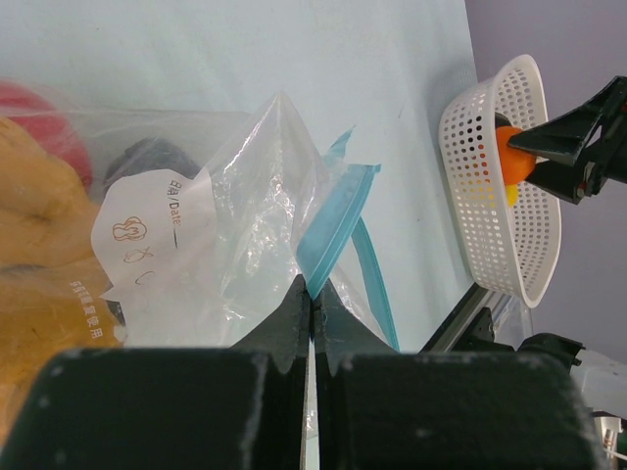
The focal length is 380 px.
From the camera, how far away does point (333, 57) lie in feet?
1.258

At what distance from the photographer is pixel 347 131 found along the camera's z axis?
399 mm

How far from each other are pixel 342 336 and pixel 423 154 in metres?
0.464

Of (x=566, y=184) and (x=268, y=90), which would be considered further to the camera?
(x=566, y=184)

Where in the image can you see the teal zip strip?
(337, 230)

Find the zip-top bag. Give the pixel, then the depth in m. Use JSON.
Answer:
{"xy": [250, 186], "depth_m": 0.321}

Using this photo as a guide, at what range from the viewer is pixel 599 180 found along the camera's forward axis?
0.442 metres

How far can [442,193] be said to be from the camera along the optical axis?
55.0 cm

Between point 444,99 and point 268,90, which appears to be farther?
point 444,99

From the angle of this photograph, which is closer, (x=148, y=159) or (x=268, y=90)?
(x=148, y=159)

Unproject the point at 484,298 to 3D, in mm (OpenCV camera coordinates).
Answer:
(285, 102, 648)

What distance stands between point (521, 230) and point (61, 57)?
2.374ft

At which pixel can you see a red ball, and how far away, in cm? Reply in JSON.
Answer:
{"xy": [29, 102], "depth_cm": 21.1}

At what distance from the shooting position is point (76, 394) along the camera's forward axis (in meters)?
0.032

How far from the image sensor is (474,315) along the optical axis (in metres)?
0.618

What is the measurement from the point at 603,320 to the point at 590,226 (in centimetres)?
20.1

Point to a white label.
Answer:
[147, 240]

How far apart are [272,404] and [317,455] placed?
0.043m

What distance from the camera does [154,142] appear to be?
26.5 cm

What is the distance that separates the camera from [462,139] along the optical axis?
49.9cm

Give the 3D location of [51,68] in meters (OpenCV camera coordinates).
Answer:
(-0.153, -0.098, 0.219)
